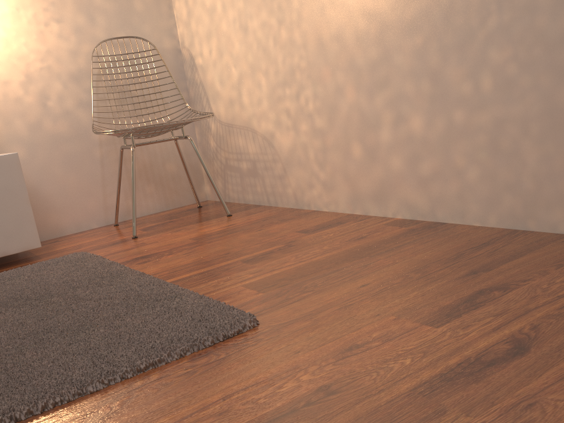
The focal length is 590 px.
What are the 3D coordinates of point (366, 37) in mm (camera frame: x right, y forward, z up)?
(293, 2105, 603)

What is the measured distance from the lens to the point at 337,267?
5.46ft

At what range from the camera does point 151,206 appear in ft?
10.3

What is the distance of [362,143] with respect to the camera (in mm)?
2236

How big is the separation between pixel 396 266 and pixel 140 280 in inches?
29.7

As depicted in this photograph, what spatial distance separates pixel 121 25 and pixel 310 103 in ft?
3.90

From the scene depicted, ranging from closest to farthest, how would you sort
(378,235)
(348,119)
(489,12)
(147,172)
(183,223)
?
(489,12)
(378,235)
(348,119)
(183,223)
(147,172)

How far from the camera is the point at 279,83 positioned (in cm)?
256

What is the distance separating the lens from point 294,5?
2.38 meters

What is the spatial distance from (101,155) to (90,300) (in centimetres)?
149

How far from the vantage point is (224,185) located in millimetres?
3146

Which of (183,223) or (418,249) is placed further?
(183,223)

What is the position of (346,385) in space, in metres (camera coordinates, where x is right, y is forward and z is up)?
(0.11, 0.98, -0.29)

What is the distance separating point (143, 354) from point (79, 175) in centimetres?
193

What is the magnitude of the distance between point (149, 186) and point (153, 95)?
474 millimetres

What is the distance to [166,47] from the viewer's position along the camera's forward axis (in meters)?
3.14

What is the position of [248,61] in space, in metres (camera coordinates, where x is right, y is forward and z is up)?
(-0.15, 2.71, 0.67)

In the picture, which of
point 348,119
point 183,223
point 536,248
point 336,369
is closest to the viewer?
point 336,369

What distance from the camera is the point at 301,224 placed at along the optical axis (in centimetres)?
231

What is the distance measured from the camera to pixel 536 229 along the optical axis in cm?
174

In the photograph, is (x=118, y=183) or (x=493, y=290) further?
(x=118, y=183)

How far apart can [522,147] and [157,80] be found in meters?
2.00

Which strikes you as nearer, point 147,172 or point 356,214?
point 356,214
